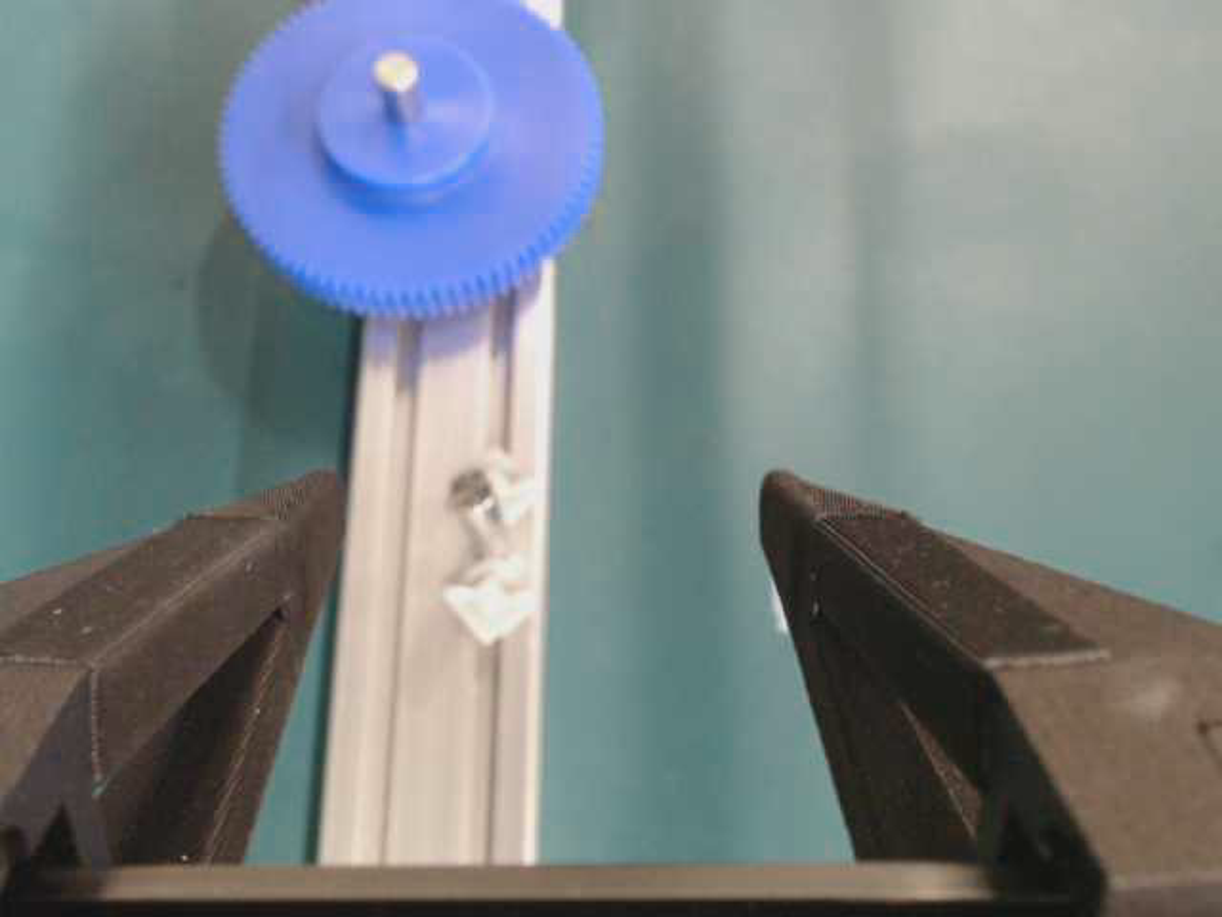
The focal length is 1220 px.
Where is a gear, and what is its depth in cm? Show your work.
Position in the image: (413, 142)
Opposite edges: (220, 159), (602, 159)
Apparent size = 602 - 220 = 382 px
Real size ≈ 12.0 cm
Depth = focal length · real size / apparent size = 1220 · 12.0 / 382 = 38.3 cm
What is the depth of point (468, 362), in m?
0.39
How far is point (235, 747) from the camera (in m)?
0.13
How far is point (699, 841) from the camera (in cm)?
35.8
